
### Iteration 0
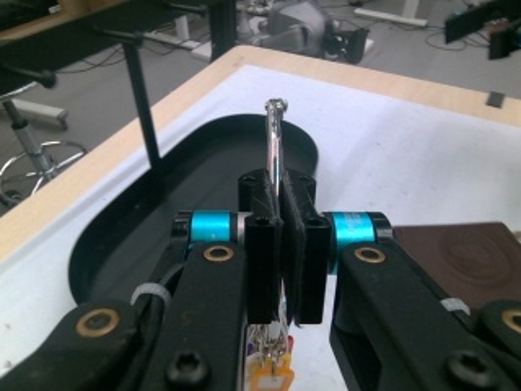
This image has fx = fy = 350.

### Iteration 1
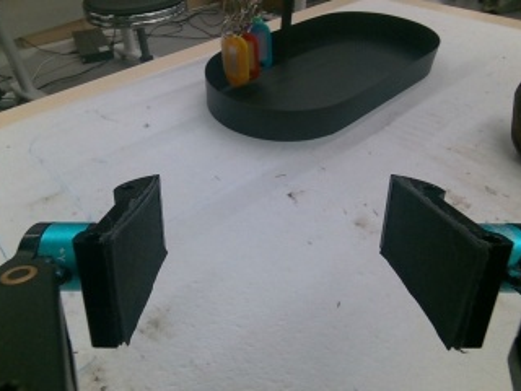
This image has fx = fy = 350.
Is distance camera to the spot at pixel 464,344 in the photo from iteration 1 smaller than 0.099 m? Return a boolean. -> True
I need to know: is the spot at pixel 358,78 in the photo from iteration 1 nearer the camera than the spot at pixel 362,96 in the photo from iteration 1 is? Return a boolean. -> False
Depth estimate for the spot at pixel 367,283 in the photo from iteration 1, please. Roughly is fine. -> 0.21 m.
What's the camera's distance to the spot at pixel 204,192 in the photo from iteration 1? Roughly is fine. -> 0.26 m.
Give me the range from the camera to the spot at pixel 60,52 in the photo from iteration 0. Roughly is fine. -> 0.21 m.
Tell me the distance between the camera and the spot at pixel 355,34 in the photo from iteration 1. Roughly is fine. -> 0.48 m.
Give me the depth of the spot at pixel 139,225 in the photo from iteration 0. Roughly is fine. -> 0.35 m.
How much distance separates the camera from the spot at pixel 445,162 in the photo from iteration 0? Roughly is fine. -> 0.42 m.
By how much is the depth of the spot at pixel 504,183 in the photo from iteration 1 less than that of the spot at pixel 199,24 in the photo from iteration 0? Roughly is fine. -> 2.11 m.
